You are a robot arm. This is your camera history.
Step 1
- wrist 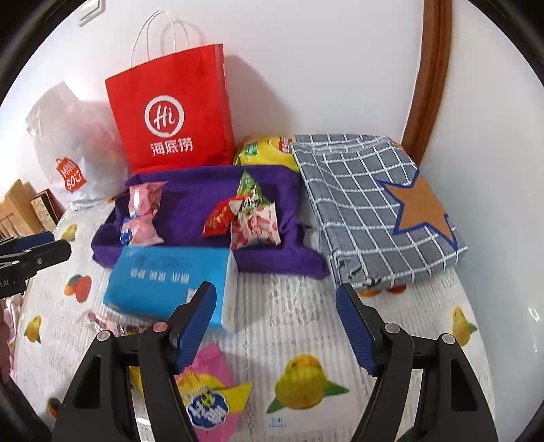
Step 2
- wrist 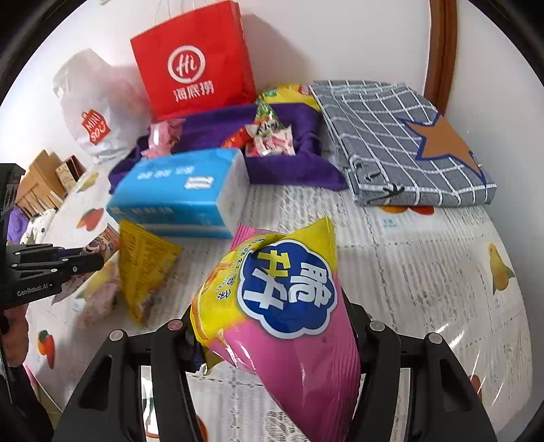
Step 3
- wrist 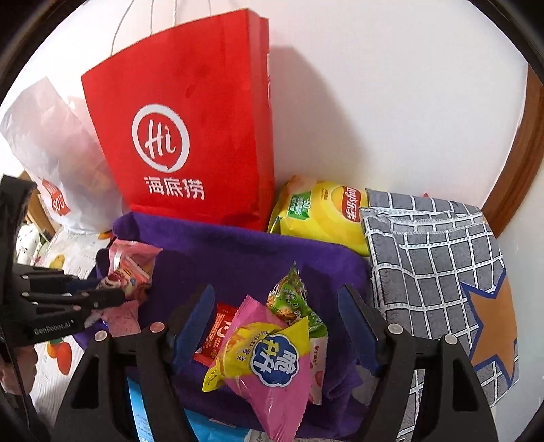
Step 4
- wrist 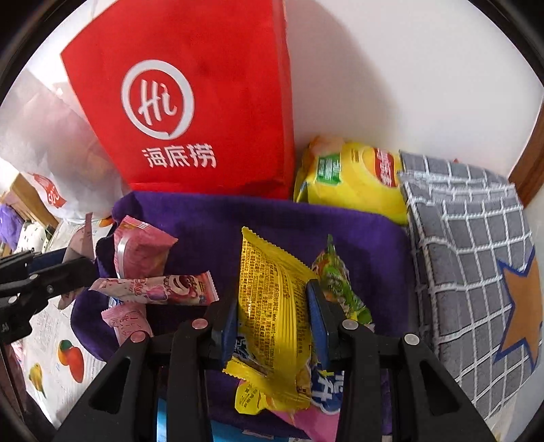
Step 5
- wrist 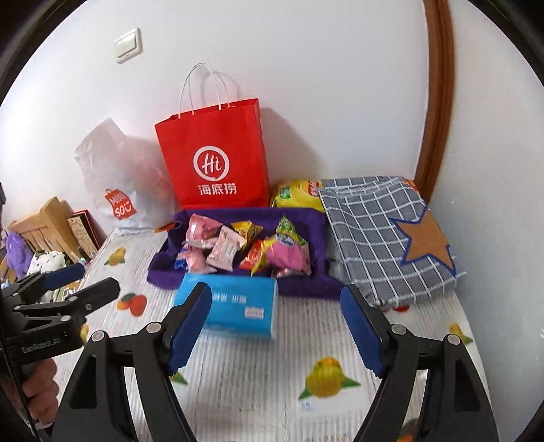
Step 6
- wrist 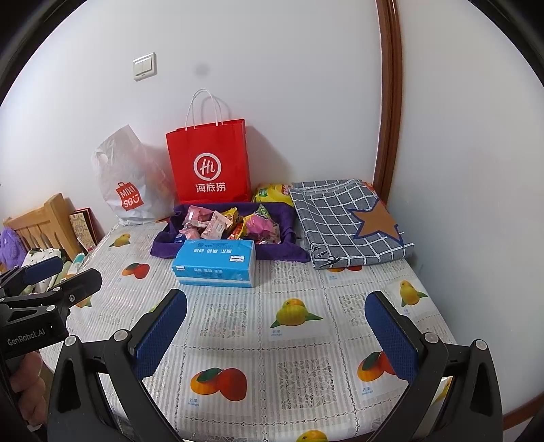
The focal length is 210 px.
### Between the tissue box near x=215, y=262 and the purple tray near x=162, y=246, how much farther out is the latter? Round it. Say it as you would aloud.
Eight centimetres

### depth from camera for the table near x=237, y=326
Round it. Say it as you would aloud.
Thirty-two centimetres

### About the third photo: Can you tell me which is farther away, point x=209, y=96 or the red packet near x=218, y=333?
The red packet near x=218, y=333

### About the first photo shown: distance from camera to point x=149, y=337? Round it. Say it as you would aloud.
Six centimetres

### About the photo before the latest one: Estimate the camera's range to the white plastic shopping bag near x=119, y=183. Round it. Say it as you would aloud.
Thirty-nine centimetres

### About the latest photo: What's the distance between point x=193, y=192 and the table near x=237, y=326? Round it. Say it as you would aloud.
Forty-four centimetres

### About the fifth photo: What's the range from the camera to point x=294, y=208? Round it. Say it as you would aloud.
Forty-eight centimetres

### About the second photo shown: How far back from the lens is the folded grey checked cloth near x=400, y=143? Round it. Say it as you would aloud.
Twenty-six centimetres

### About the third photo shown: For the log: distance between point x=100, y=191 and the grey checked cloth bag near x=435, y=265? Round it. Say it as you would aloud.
Fifty-one centimetres

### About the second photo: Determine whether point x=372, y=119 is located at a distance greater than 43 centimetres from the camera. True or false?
False

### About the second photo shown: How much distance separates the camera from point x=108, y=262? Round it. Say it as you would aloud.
Seventeen centimetres

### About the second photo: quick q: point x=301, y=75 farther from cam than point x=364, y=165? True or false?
True

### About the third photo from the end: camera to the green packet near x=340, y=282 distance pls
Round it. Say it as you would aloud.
Fourteen centimetres

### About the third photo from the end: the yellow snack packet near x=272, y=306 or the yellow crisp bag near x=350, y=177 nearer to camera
The yellow snack packet

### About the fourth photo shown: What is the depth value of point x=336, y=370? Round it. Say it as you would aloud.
Seven centimetres

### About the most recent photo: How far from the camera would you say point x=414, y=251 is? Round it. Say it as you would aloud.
Fifty-five centimetres

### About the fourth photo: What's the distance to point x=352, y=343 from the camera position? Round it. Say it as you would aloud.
Seven centimetres

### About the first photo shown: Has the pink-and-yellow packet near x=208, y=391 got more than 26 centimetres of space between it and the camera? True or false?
False

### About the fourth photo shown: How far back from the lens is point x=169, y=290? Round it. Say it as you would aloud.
Sixteen centimetres

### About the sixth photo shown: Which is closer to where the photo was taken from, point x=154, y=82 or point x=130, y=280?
Point x=130, y=280

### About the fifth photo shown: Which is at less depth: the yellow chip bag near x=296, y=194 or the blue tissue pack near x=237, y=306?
The blue tissue pack

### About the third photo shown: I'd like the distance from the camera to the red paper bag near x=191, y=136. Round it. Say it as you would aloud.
Eighteen centimetres

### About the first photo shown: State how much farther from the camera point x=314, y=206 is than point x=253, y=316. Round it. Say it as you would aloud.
Six centimetres

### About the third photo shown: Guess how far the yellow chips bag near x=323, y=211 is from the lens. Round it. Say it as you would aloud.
Twenty-seven centimetres

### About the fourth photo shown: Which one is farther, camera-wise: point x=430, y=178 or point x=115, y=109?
Point x=430, y=178

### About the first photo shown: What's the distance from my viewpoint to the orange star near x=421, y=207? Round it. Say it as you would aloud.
Thirty-one centimetres

